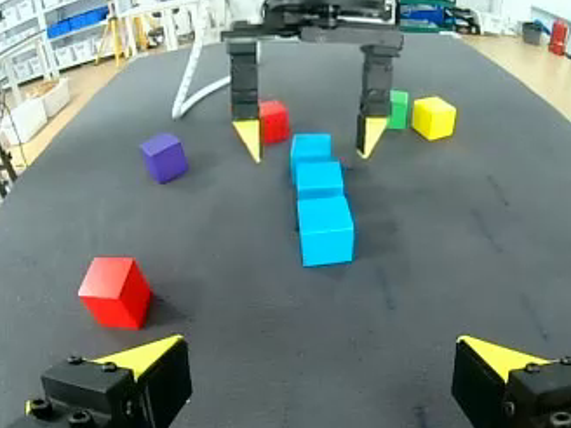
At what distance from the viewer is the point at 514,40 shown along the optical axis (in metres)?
3.338

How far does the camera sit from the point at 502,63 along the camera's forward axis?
2688 millimetres

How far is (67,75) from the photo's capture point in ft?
12.120

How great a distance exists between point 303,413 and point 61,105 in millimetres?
3499

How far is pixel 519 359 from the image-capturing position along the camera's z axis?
7.4 cm

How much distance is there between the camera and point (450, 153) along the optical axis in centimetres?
30.7

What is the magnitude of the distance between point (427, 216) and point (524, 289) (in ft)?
0.287

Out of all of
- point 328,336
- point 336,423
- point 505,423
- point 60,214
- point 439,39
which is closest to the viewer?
point 505,423

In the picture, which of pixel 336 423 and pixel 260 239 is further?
pixel 260 239

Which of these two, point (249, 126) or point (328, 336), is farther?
point (249, 126)

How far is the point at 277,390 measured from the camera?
0.164 metres

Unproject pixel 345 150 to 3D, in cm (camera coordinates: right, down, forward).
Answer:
(5.3, -5.7, 32.4)

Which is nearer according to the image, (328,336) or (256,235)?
(328,336)

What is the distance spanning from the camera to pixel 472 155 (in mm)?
302

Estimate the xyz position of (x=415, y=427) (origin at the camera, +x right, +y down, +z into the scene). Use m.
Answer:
(0.056, 0.098, 0.140)

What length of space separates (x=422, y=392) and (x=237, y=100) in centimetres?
22.6

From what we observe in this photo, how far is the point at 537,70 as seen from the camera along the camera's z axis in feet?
8.420

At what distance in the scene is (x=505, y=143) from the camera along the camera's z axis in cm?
31.4

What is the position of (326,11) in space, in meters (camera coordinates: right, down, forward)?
(0.023, -0.133, 0.215)

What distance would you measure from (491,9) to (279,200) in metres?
4.575

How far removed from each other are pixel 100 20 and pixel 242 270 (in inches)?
177.26

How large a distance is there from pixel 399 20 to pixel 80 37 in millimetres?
3685

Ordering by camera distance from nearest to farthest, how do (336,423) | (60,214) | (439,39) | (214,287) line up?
(336,423), (214,287), (60,214), (439,39)
